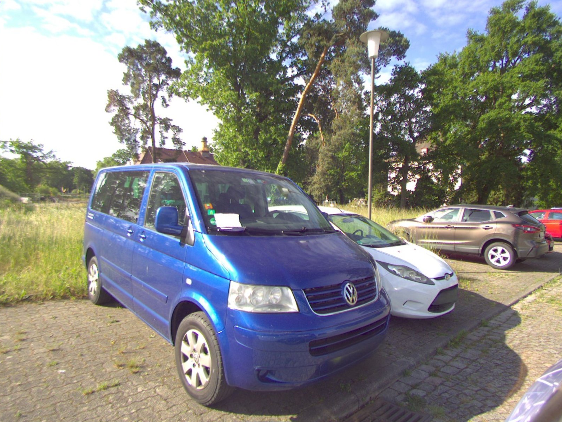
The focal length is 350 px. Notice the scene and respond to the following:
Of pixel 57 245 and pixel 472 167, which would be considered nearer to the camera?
pixel 57 245

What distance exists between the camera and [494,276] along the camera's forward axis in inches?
321

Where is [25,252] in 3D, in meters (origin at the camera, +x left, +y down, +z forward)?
(4.85, 0.76, 6.43)

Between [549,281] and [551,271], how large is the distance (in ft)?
4.98

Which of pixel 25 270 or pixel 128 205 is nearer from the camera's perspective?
pixel 128 205

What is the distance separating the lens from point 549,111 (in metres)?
42.4

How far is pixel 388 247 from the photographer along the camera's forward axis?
4936 mm

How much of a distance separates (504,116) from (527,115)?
227 cm

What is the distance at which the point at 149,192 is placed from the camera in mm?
3654

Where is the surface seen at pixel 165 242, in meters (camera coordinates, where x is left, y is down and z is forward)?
(1.05, 0.27, 3.14)

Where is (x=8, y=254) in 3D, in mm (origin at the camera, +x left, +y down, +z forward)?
(5073, 768, 6302)

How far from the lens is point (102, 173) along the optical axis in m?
5.24

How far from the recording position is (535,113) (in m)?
43.7

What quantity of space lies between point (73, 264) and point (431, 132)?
4715 cm

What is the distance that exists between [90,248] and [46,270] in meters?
1.37

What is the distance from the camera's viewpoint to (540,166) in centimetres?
4105

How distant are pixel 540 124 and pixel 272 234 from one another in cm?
4928

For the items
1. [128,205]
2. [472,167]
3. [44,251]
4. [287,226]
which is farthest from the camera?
[472,167]

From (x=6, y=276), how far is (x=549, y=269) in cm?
1164

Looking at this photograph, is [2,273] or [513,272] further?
[513,272]

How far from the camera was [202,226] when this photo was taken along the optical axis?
2783 millimetres

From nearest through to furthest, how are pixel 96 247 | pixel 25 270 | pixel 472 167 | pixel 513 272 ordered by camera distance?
pixel 96 247 → pixel 25 270 → pixel 513 272 → pixel 472 167

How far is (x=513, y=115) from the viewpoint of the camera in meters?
41.0
